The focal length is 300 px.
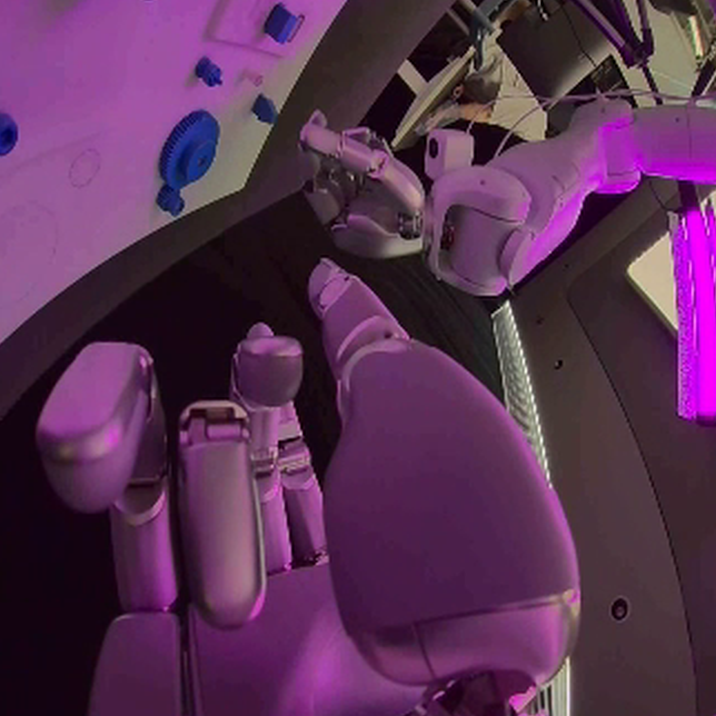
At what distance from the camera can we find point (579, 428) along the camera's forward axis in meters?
1.523

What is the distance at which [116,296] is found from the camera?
25.9cm

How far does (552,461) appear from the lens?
1.554m

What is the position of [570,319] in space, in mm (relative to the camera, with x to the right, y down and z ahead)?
(1723, -281, 2102)

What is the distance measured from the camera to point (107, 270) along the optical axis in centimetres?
21.8

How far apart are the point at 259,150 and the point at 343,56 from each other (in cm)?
15.6

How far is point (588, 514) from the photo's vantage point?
1194mm

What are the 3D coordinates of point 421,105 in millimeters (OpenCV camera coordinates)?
(336, -1050, 1352)

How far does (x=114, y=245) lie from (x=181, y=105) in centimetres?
11.1

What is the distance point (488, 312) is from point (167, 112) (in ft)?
10.925

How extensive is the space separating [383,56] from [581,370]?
202.0 cm

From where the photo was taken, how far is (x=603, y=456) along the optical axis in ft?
4.217

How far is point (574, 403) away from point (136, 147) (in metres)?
2.179

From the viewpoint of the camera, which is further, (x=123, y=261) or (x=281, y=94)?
(x=281, y=94)

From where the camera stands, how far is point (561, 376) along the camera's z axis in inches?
73.61

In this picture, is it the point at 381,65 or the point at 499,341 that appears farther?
the point at 499,341

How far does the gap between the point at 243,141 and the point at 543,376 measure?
7.563 feet

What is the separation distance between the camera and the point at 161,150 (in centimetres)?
18.6

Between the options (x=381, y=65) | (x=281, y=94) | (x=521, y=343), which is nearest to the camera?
(x=281, y=94)

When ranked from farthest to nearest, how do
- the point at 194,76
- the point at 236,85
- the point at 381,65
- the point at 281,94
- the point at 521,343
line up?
the point at 521,343 > the point at 381,65 > the point at 281,94 > the point at 236,85 > the point at 194,76

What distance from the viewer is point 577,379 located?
173.3 cm

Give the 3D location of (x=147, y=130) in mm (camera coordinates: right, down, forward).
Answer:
(-145, -134, 160)

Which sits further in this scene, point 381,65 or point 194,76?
point 381,65
